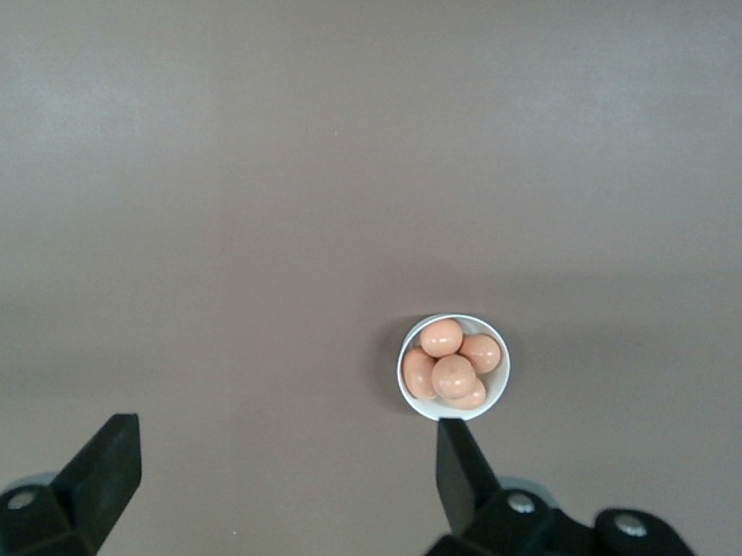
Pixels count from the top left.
- axial distance tip to the bowl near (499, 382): 35cm
- L/R of the bowl w.r.t. gripper: right
- tool tip to the egg near (441, 339): 37cm
